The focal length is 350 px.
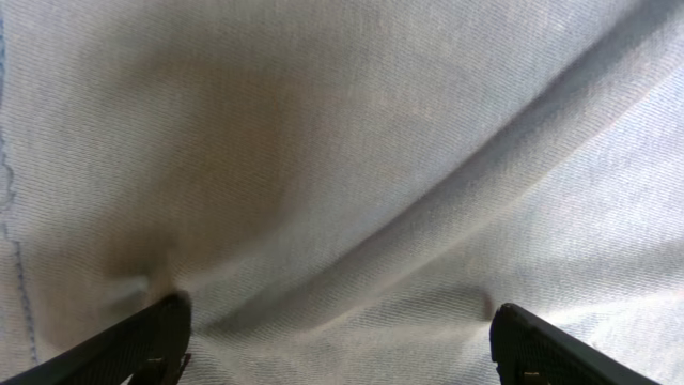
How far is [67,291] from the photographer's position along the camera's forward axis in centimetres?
9.4

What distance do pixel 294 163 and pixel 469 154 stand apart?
0.049 meters

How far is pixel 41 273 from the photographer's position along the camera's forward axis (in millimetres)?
92

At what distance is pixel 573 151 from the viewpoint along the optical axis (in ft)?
0.335

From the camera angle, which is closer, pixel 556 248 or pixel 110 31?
pixel 110 31

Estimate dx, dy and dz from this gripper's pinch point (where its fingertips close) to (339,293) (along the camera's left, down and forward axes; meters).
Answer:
(0.000, -0.004, 0.009)

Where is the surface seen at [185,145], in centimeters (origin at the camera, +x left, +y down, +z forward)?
(4.0, -1.2, 8.9)

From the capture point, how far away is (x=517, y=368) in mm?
83

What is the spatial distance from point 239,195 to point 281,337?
46 mm

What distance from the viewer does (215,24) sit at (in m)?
0.083

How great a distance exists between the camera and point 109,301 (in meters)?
0.096

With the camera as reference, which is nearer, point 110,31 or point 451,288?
point 110,31

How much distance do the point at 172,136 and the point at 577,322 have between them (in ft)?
0.458

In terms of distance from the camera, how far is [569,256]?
0.363ft

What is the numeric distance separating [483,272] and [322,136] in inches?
2.57

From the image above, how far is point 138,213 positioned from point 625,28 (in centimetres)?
14.2

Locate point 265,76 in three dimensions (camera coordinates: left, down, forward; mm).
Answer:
(20, -29, 87)

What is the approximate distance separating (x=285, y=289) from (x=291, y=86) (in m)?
0.057

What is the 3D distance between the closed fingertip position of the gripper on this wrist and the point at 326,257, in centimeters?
1.7

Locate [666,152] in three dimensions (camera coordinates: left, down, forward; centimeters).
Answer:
(-9.9, -1.3, 10.6)

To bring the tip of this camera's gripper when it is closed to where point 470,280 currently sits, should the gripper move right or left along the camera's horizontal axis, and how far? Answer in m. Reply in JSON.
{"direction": "right", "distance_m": 0.041}

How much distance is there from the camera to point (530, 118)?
9.8 cm

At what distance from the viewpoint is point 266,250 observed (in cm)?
9.8

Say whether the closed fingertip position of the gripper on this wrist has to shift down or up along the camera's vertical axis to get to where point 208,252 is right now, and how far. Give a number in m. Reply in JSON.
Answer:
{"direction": "up", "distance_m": 0.017}

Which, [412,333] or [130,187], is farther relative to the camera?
[412,333]
